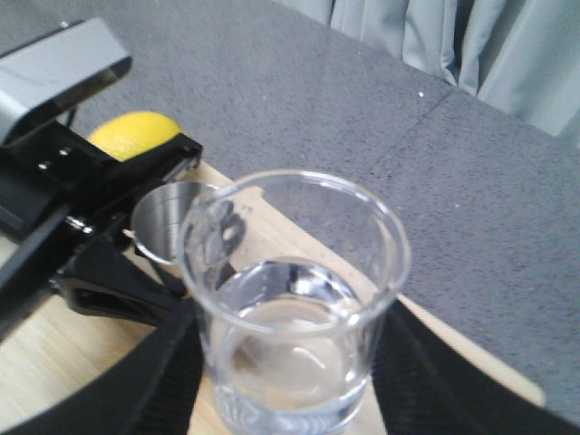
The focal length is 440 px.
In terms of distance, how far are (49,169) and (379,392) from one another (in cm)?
17.1

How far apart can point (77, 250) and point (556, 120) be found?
21.43 inches

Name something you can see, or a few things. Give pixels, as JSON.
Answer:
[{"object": "clear glass beaker", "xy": [295, 299]}]

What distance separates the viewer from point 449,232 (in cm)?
40.9

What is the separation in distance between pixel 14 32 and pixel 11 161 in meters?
0.434

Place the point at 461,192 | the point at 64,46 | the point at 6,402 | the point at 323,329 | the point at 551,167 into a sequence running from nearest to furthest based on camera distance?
the point at 323,329 → the point at 64,46 → the point at 6,402 → the point at 461,192 → the point at 551,167

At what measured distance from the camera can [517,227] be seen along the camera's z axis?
0.425 m

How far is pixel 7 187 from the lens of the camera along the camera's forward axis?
19.3 centimetres

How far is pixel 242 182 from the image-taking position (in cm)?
12.7

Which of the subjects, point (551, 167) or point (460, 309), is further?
point (551, 167)

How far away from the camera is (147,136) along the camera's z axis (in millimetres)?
324

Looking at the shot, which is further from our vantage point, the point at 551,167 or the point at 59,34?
the point at 551,167

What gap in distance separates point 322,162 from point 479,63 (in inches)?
9.83

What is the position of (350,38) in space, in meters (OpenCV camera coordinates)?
(0.079, -0.236, 0.620)

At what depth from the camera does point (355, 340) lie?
0.126 meters

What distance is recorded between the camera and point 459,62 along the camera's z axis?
1.825 feet

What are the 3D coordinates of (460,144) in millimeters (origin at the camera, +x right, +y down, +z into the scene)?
(187, -71, 498)

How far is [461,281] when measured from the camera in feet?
1.228
